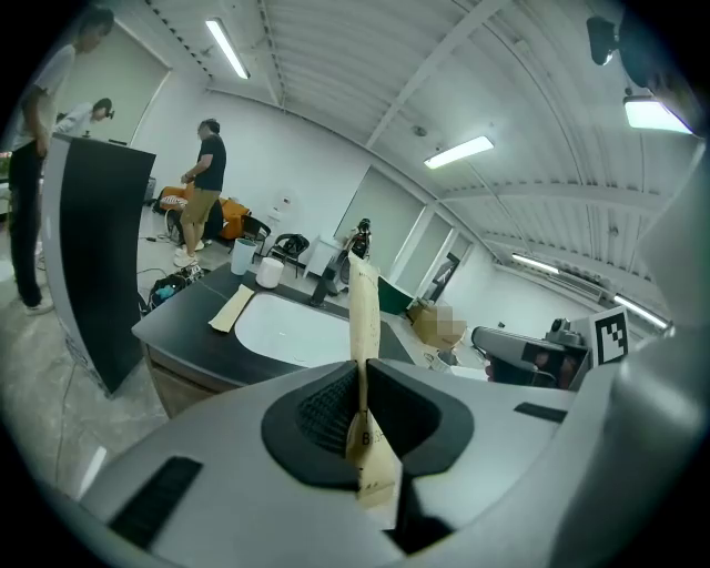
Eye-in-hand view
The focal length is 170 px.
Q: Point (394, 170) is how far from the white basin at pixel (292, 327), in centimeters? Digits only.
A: 371
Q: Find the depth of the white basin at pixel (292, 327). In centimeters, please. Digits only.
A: 49
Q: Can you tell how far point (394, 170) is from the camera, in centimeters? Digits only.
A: 308
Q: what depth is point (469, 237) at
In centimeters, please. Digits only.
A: 395
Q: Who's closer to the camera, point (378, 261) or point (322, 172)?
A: point (322, 172)
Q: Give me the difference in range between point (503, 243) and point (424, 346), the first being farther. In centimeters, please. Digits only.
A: 42
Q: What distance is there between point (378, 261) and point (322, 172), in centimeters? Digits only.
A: 220
